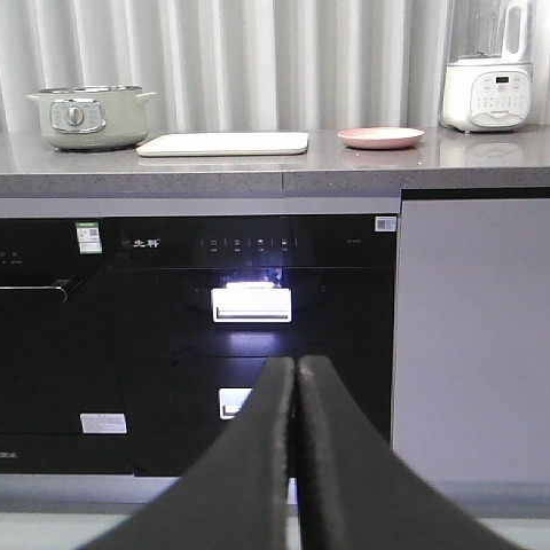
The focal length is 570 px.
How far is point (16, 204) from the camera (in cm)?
107.3
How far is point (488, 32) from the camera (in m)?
1.531
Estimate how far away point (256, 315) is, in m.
1.132
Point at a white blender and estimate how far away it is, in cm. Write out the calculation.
Position in the image: (487, 91)
Edges: (446, 65), (530, 66)
Apparent span = sqrt((530 - 446)^2 + (66 - 65)^2) = 84 px
Actual span ≈ 20.0 cm
Distance from the camera = focal length * actual span / apparent span = 570 * 20.0 / 84 = 135.7 cm
